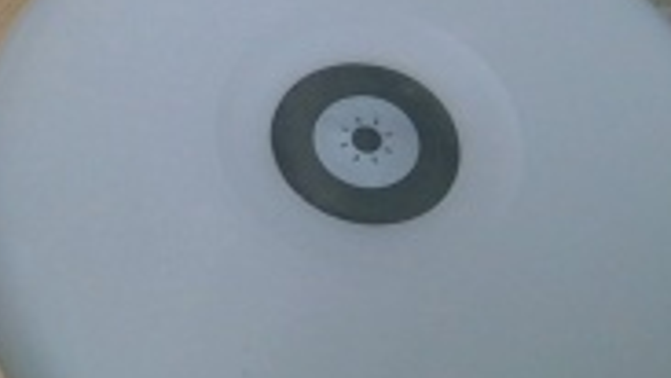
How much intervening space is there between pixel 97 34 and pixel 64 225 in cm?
2.0

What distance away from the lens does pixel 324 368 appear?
64mm

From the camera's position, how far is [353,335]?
65mm

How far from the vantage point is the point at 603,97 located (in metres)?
0.078

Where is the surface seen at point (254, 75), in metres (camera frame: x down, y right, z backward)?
(-0.011, -0.008, -0.073)

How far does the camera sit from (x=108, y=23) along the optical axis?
7.5cm

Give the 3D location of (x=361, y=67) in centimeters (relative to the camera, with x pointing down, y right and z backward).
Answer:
(-1.1, 0.2, -7.5)

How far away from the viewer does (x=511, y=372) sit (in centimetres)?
6.7

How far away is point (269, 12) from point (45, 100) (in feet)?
0.075

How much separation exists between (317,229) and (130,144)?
18 millimetres

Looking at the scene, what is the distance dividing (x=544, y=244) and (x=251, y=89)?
0.095 feet

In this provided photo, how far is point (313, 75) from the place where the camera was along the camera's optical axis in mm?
74

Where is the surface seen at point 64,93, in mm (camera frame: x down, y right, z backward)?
(-9, -25, -72)

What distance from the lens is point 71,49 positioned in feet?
0.242

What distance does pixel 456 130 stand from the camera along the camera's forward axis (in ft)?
0.242

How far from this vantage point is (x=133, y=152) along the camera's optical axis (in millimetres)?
69

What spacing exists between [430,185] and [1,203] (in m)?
0.038
